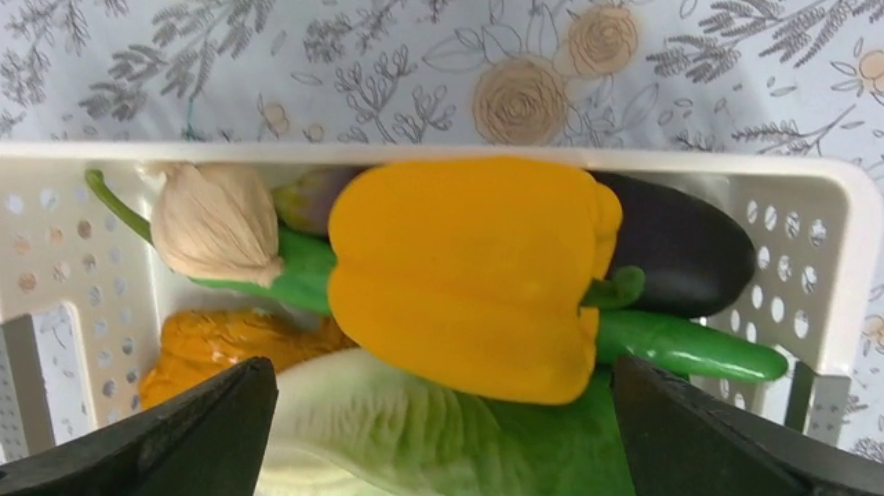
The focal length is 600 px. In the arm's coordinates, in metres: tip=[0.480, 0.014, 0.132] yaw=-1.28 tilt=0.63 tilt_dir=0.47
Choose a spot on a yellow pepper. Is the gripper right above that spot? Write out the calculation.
Yellow pepper: at (470, 239)
Where the gripper would land: (453, 341)
Gap right in the picture ≈ 0.004 m
Gap up in the picture ≈ 0.029 m
Picture right, in the arm's axes = (cos(yaw), sin(yaw)) = (cos(-1.28), sin(-1.28)) = (0.287, -0.958)
Picture up, in the arm's axes = (-sin(yaw), cos(yaw)) = (0.958, 0.287)
Move = gap right × picture right + gap up × picture up = 0.004 × (0.287, -0.958) + 0.029 × (0.958, 0.287) = (0.029, 0.004) m
Goal = tip + move = (0.480, 0.014) + (0.029, 0.004) = (0.509, 0.018) m
Length of the move = √(0.029² + 0.004²) = 0.029 m
Lined up (within 0.02 m)? 0.029 ≥ 0.02, so no
